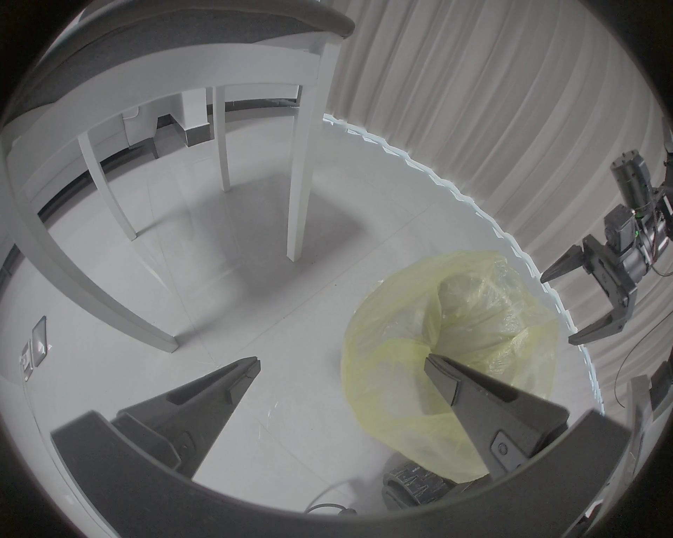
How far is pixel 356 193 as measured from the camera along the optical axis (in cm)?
68.6

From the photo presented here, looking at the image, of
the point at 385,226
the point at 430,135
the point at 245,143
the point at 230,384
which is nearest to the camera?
the point at 230,384

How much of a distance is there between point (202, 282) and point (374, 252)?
455 millimetres

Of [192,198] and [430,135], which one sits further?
[430,135]

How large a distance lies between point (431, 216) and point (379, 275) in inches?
19.24

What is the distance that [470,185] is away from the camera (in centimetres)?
97.3

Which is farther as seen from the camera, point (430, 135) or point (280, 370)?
point (430, 135)

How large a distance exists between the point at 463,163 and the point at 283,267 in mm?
1319

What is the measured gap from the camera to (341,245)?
50.7cm

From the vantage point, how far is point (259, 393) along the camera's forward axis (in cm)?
26.5

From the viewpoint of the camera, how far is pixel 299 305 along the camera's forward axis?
38.1cm

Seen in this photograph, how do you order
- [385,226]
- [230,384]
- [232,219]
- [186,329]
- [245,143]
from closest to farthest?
[230,384]
[186,329]
[232,219]
[385,226]
[245,143]

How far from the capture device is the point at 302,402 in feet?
0.90

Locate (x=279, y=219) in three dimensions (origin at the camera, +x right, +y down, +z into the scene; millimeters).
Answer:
(-171, -145, 506)

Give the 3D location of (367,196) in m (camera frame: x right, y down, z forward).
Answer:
(0.119, -0.293, 0.695)

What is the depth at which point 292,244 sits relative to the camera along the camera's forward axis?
15.32 inches

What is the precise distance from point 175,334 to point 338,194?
646 millimetres

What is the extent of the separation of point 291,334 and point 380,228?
0.43m

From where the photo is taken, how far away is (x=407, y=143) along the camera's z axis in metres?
1.15

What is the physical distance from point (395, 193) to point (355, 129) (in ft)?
3.30

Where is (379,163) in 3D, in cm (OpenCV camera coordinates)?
(24.2, -62.5, 96.5)

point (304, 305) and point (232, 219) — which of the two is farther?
point (232, 219)

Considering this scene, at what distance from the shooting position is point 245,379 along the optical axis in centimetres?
7.7
